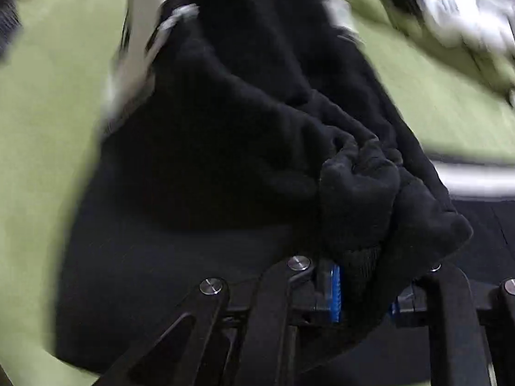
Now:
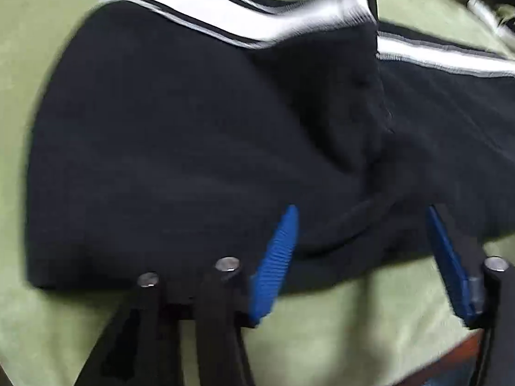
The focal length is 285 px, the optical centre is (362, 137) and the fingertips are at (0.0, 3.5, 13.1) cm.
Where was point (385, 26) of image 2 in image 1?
[430, 155]
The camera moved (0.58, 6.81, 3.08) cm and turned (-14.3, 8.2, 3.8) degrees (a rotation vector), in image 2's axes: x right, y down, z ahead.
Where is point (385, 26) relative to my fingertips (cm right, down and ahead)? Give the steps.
Match in image 1: (430, 155)
Lens distortion: too large to triangulate
Depth by eye ≈ 33.2 cm
Right of the camera ≈ 2.9 cm
Down from the camera ≈ -13.7 cm
Offset = (right, down, depth) − fingertips = (2.9, -13.7, 33.2) − (0.0, 3.5, 13.1) = (2.9, -17.2, 20.1) cm
Is that point where the fingertips would close? no
